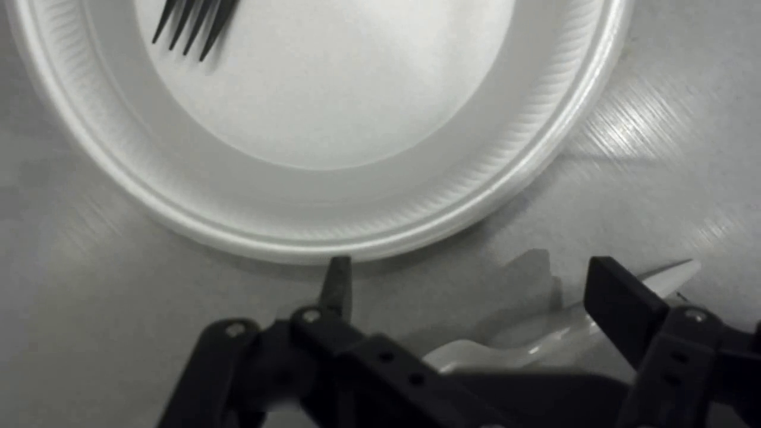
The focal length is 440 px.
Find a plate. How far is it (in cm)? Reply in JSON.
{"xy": [333, 204], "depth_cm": 17.1}
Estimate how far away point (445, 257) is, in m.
0.185
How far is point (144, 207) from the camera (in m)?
0.155
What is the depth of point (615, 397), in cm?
8.7
